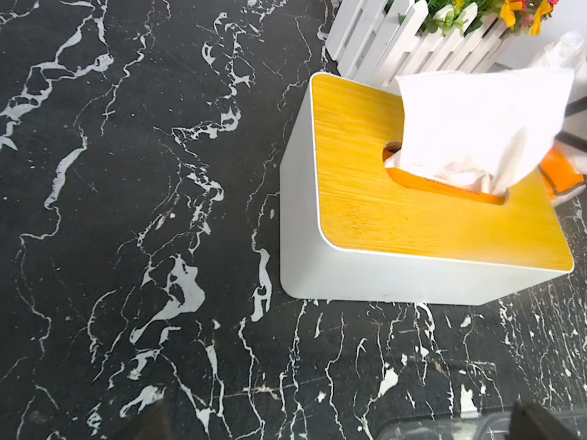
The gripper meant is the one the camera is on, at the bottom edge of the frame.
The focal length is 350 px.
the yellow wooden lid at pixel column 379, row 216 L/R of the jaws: right
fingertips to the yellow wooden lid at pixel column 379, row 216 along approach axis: 12.5 cm
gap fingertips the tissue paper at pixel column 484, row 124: 19.4 cm
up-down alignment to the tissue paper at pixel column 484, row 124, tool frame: up by 3.7 cm
